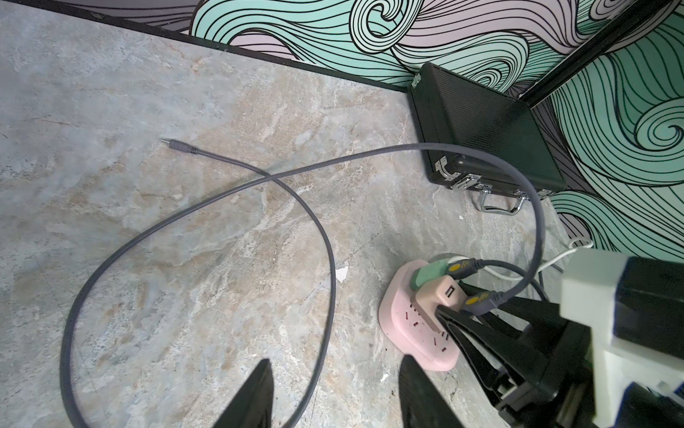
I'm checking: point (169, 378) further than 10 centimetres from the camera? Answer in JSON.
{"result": true}
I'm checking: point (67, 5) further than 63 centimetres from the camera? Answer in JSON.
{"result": false}
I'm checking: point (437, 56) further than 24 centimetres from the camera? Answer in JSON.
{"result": true}
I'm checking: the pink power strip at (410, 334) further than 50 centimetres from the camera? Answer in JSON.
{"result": false}
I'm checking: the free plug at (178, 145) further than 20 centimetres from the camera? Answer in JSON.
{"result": true}
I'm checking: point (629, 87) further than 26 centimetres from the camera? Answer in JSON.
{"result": true}
